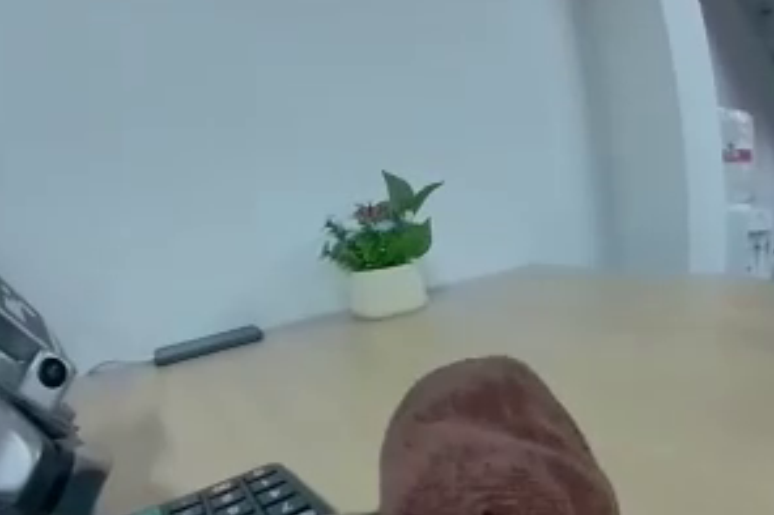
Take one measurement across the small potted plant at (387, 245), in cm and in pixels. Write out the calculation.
True size: about 16.0 cm
Opposite edges: (329, 239), (427, 250)
Size in pixels = sqrt((427 - 329)^2 + (250 - 239)^2) = 99 px
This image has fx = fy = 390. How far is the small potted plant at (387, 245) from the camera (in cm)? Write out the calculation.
Depth = focal length * true size / size in pixels = 390 * 16.0 / 99 = 63.0 cm
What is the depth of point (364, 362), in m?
0.434
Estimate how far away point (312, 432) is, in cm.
29.1
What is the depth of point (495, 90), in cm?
90.2
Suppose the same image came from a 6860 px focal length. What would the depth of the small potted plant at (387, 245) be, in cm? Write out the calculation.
Depth = focal length * true size / size in pixels = 6860 * 16.0 / 99 = 1108.7 cm
